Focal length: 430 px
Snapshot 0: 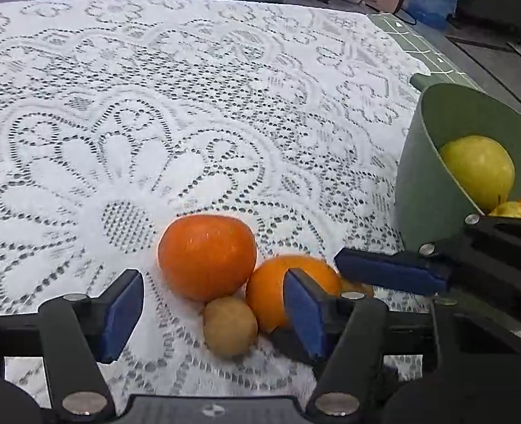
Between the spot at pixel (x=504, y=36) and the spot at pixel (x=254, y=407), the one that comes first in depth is the spot at pixel (x=254, y=407).
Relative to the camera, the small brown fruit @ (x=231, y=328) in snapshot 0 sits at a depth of 7 inches.
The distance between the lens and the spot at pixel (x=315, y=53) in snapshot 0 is 17 inches.
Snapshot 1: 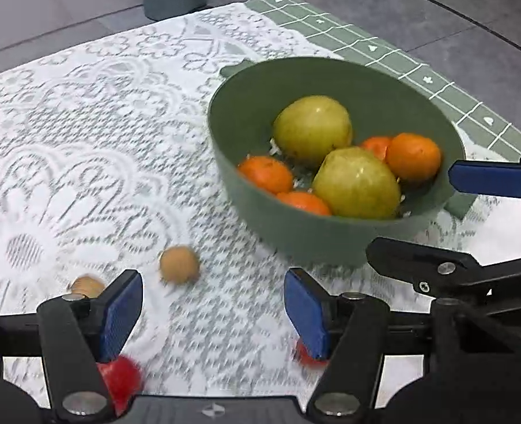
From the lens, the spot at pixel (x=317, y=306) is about 4 inches away.
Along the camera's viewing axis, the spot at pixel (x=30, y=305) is 11 inches out.
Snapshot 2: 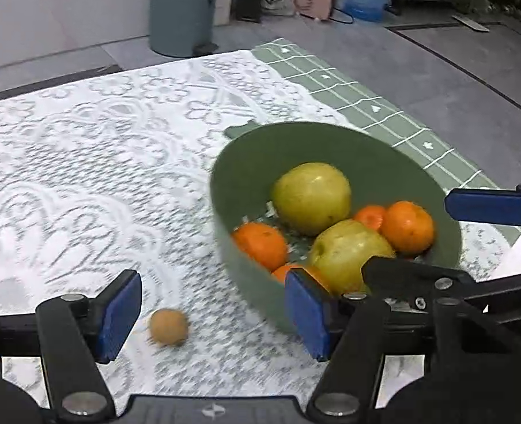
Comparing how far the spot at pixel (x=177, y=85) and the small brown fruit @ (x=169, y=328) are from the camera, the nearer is the small brown fruit @ (x=169, y=328).
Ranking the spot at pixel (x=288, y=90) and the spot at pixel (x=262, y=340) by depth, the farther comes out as the spot at pixel (x=288, y=90).
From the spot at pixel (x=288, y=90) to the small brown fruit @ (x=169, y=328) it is 16 inches.
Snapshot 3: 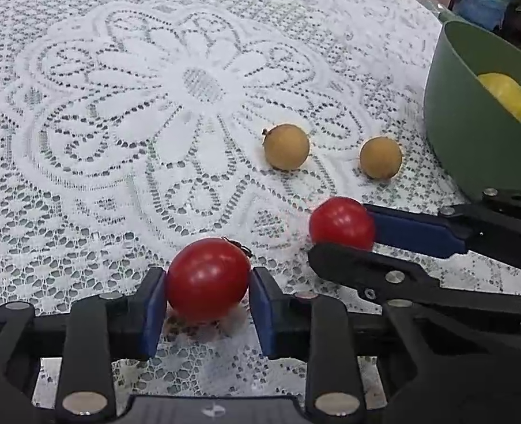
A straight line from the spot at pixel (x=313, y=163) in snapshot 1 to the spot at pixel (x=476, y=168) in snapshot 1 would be 7 inches long.
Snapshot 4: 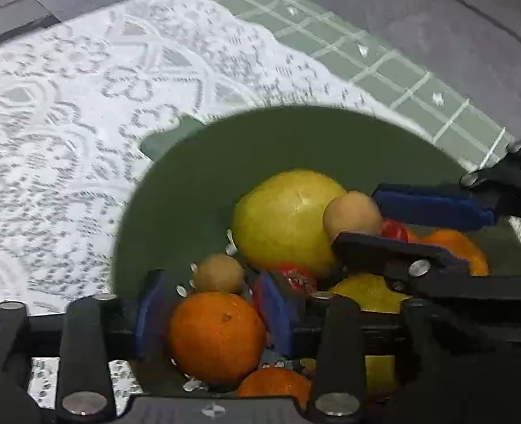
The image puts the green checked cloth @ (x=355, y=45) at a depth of 17 inches.
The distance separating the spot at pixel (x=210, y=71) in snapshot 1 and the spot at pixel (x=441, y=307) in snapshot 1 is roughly 18 inches.
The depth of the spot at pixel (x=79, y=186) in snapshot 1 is 14 inches.
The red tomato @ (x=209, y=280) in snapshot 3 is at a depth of 6 inches.
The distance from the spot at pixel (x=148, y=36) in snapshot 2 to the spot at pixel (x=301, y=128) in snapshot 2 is 58 inches.
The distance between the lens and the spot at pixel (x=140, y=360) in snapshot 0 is 7 inches.
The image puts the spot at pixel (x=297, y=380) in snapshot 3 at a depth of 7 inches.
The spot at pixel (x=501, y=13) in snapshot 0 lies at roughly 98 inches from the camera.
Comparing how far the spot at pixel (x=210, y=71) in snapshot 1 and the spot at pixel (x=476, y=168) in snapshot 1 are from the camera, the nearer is the spot at pixel (x=476, y=168) in snapshot 1.
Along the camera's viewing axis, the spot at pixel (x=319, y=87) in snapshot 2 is 24 inches out.
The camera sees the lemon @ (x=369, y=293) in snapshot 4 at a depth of 8 inches.
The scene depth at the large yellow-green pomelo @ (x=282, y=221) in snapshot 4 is 8 inches.
